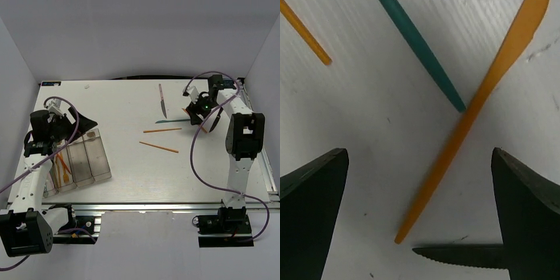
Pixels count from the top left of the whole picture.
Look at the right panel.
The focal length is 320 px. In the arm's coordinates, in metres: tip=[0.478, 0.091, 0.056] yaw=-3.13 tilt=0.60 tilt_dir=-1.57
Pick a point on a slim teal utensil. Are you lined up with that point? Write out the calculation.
Slim teal utensil: pixel (400, 20)
Going straight down, the gripper lands at: (421, 129)
Gap right in the image ≈ -0.011 m
Gap up in the image ≈ 0.062 m
Image right, in the arm's axes = (cos(yaw), sin(yaw)) = (cos(-3.13), sin(-3.13)) = (-1.000, -0.012)
Image up, in the arm's axes = (-sin(yaw), cos(yaw)) = (0.012, -1.000)
Move = gap right · image right + gap up · image up = -0.011 · (-1.000, -0.012) + 0.062 · (0.012, -1.000) = (0.012, -0.062) m
Goal = tip + move = (0.478, 0.091) + (0.012, -0.062) = (0.490, 0.029) m
Distance to move = √(0.012² + (-0.062)²) = 0.063 m
Lined up (within 0.02 m)? 0.063 ≥ 0.02, so no
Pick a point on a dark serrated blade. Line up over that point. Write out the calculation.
Dark serrated blade: pixel (455, 254)
Going straight down, the gripper lands at: (421, 129)
Gap right in the image ≈ 0.023 m
Gap up in the image ≈ -0.091 m
Image right, in the arm's axes = (cos(yaw), sin(yaw)) = (cos(-3.13), sin(-3.13)) = (-1.000, -0.012)
Image up, in the arm's axes = (-sin(yaw), cos(yaw)) = (0.012, -1.000)
Move = gap right · image right + gap up · image up = 0.023 · (-1.000, -0.012) + (-0.091) · (0.012, -1.000) = (-0.024, 0.091) m
Goal = tip + move = (0.478, 0.091) + (-0.024, 0.091) = (0.454, 0.182) m
Distance to move = √((-0.024)² + 0.091²) = 0.094 m
Lined up to begin with (within 0.02 m)? 0.094 ≥ 0.02, so no
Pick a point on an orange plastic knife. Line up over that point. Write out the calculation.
Orange plastic knife: pixel (496, 76)
Going straight down, the gripper lands at: (421, 129)
Gap right in the image ≈ 0.042 m
Gap up in the image ≈ 0.033 m
Image right, in the arm's axes = (cos(yaw), sin(yaw)) = (cos(-3.13), sin(-3.13)) = (-1.000, -0.012)
Image up, in the arm's axes = (-sin(yaw), cos(yaw)) = (0.012, -1.000)
Move = gap right · image right + gap up · image up = 0.042 · (-1.000, -0.012) + 0.033 · (0.012, -1.000) = (-0.042, -0.034) m
Goal = tip + move = (0.478, 0.091) + (-0.042, -0.034) = (0.436, 0.057) m
Distance to move = √((-0.042)² + (-0.034)²) = 0.054 m
Lined up to begin with (within 0.02 m)? 0.054 ≥ 0.02, so no
